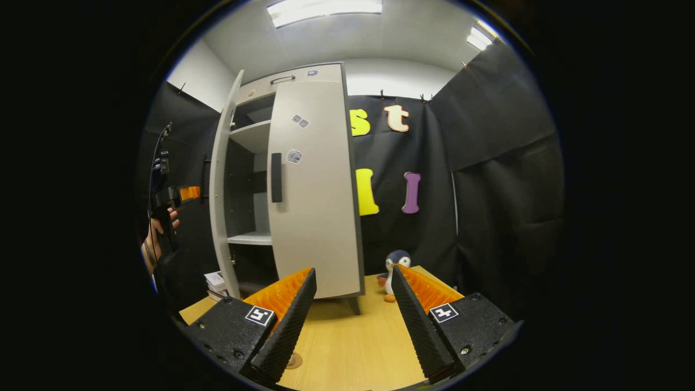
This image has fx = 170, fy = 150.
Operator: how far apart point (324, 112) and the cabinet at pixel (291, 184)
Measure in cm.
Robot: 27.8 cm.
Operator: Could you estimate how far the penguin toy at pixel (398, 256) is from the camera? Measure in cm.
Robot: 56.8 cm.
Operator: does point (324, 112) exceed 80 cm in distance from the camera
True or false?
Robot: False.
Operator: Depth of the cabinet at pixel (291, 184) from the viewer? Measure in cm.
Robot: 44.6 cm.
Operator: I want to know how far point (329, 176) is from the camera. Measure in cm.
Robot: 45.7 cm.
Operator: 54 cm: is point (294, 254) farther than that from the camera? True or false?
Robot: False.
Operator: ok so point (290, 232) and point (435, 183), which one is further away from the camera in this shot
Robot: Point (435, 183).
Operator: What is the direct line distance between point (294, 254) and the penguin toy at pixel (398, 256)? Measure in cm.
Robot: 36.5 cm.
